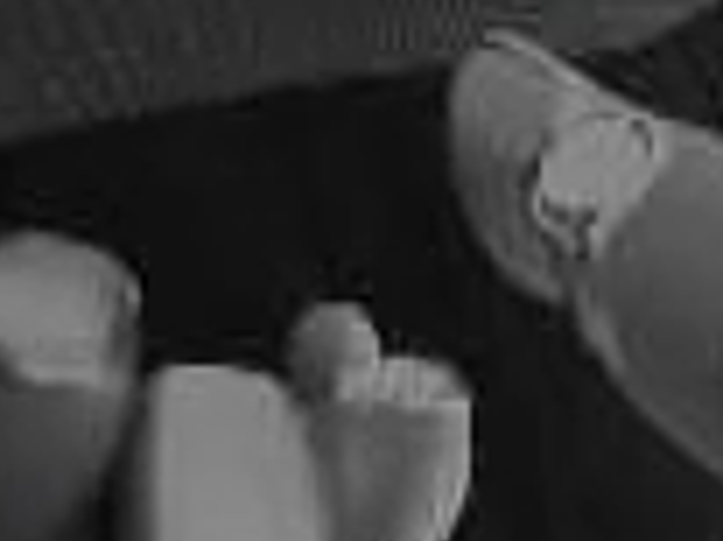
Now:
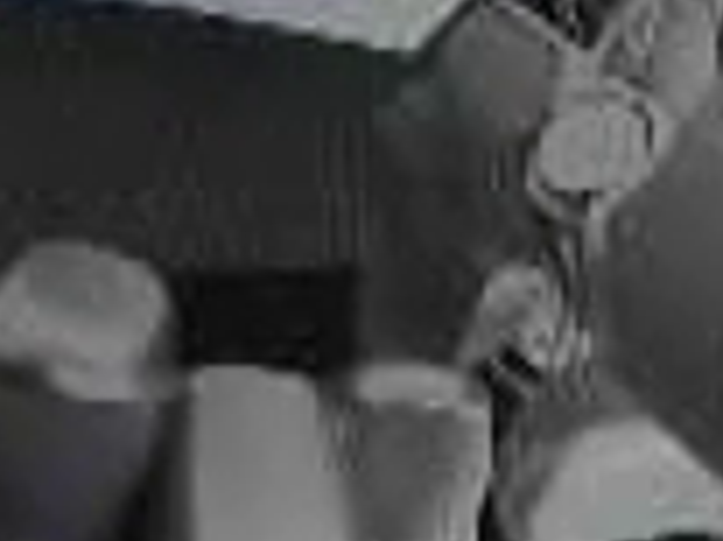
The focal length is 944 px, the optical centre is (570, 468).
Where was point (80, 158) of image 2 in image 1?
out of view
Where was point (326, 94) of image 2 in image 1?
out of view
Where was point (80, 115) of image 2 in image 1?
out of view
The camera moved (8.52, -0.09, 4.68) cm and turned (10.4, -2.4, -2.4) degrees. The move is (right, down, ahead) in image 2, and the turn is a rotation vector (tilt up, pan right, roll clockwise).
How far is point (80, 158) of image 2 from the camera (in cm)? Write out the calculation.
Match in image 1: out of view, so can't triangulate
Depth by eye ≈ 27.3 cm
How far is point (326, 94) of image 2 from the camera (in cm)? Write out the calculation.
Match in image 1: out of view, so can't triangulate
Depth by eye ≈ 32.4 cm
